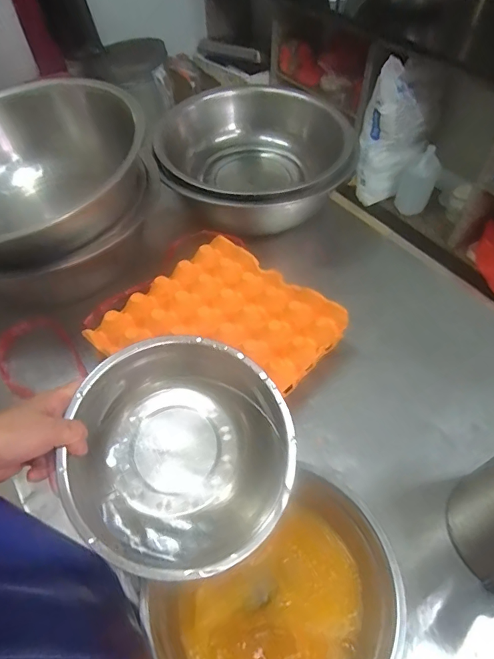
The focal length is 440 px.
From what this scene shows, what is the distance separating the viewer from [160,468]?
1.579ft

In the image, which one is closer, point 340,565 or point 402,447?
point 340,565

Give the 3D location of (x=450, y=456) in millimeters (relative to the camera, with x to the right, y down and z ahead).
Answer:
(293, 183, 628)

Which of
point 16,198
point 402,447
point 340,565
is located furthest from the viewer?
point 16,198

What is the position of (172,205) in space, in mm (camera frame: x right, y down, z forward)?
(-177, -293, 1030)

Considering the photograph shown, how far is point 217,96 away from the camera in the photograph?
0.999m

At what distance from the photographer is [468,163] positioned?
7.705 ft

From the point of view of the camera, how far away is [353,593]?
0.503 metres

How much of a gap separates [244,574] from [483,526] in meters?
0.289

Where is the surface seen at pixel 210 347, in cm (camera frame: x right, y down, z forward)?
(-4.0, 2.0, 47.8)

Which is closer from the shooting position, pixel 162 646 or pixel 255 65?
pixel 162 646

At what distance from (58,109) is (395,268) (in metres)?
0.728

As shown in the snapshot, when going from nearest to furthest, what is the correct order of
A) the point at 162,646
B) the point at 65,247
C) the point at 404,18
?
the point at 162,646, the point at 65,247, the point at 404,18

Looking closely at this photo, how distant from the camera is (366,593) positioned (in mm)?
501

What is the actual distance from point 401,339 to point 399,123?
154.8cm

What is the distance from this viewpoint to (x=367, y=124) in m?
1.897

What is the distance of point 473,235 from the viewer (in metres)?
1.919

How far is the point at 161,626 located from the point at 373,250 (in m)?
0.735

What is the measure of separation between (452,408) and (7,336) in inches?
29.43

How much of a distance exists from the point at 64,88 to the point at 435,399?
0.860 m

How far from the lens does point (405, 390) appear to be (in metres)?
0.692

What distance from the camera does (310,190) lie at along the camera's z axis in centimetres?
82.1

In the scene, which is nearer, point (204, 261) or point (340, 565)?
point (340, 565)
